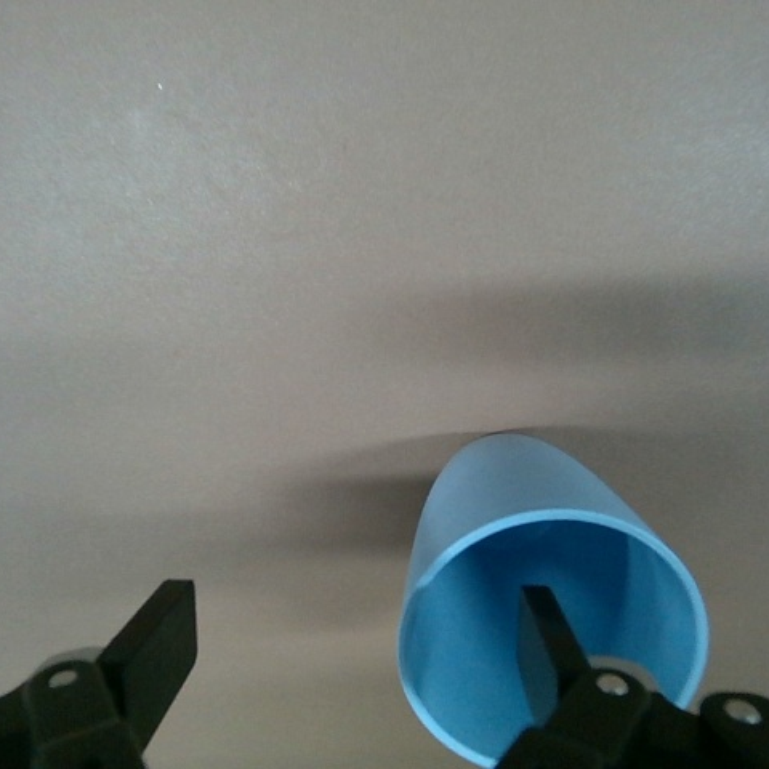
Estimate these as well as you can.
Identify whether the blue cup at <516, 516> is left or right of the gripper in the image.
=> Right
